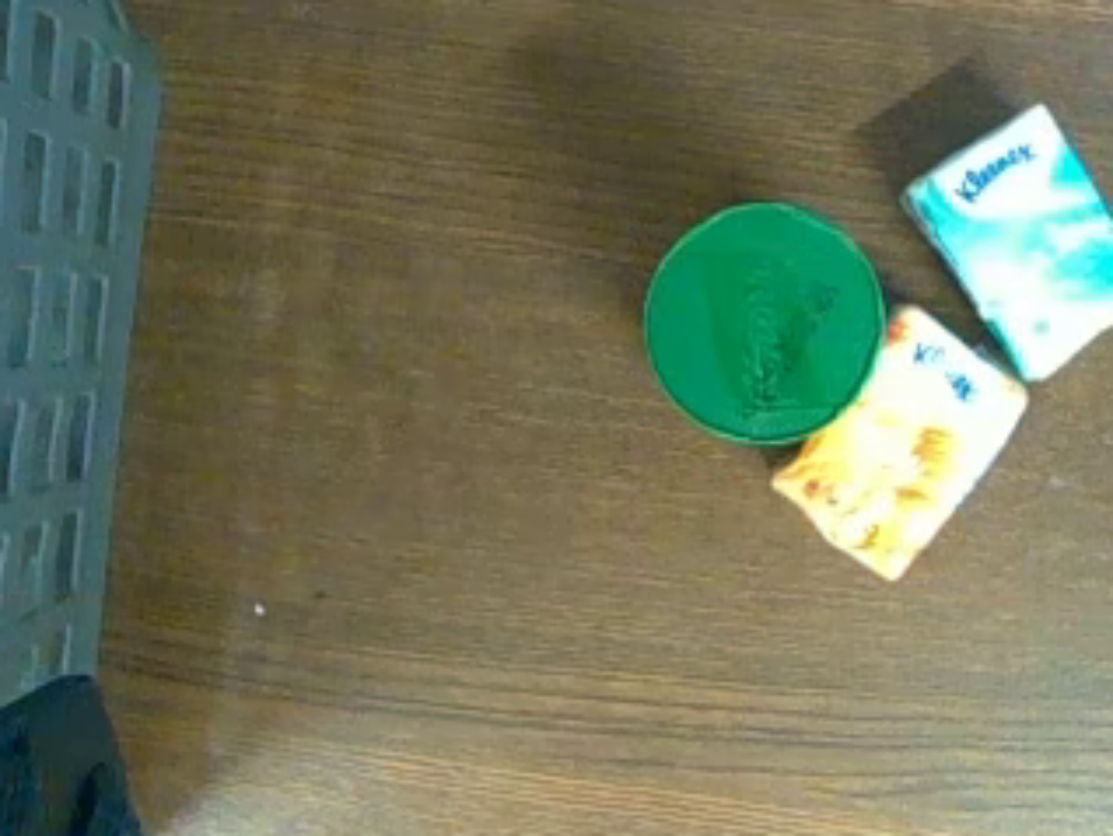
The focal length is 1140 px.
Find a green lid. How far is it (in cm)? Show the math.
Position in the image: (768, 316)
Endpoints: (680, 407), (849, 239)
Span in pixels = √((849 − 680)² + (407 − 239)²) = 238 px
True span ≈ 6.5 cm
Distance = focal length × true span ÷ span in pixels = 1140 × 6.5 ÷ 238 = 31.1 cm
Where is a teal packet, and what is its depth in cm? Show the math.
Position in the image: (1009, 208)
Endpoints: (970, 148), (1099, 335)
Span in pixels = √((1099 − 970)² + (335 − 148)²) = 227 px
True span ≈ 7.2 cm
Distance = focal length × true span ÷ span in pixels = 1140 × 7.2 ÷ 227 = 36.2 cm
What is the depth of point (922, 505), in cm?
36.6
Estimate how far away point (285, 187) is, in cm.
40.0
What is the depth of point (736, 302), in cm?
31.0
